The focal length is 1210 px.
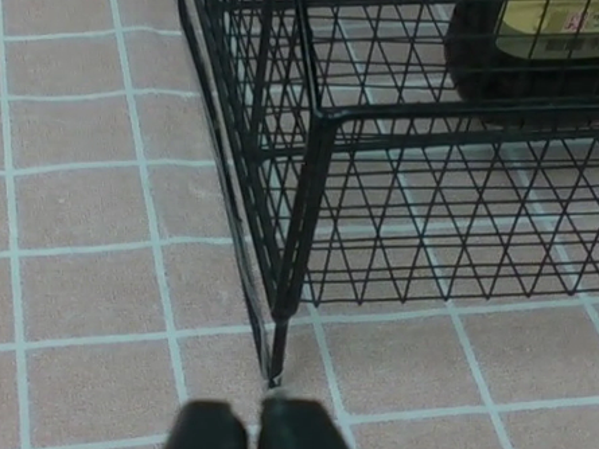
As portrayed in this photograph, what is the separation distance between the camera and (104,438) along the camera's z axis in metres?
0.359

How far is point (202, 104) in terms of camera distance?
0.470 m

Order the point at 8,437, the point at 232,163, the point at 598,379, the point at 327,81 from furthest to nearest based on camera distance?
the point at 327,81 → the point at 232,163 → the point at 598,379 → the point at 8,437

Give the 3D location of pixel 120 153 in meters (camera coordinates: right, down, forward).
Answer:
(-0.066, -0.026, 0.444)

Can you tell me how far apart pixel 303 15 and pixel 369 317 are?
13.7 cm

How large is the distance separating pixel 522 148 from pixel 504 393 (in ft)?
0.387

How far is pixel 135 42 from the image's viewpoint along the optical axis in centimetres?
49.0

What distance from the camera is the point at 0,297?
0.390 m

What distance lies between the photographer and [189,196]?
433 millimetres

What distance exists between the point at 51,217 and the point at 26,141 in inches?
1.58

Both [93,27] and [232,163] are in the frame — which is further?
[93,27]

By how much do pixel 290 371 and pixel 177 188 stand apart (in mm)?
89

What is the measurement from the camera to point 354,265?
417mm

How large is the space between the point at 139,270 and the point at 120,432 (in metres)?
0.064

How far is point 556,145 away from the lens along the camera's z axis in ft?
1.563

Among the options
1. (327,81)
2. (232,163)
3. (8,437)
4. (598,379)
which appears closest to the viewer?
(8,437)

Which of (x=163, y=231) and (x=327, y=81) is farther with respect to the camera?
(x=327, y=81)

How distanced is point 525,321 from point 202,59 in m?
0.167

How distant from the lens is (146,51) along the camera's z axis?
1.598 feet

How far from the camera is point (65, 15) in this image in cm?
49.6

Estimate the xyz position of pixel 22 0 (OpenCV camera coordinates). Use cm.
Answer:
(-11.6, -9.4, 50.0)

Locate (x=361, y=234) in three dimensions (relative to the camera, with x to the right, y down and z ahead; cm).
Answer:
(2.2, 0.3, 42.7)
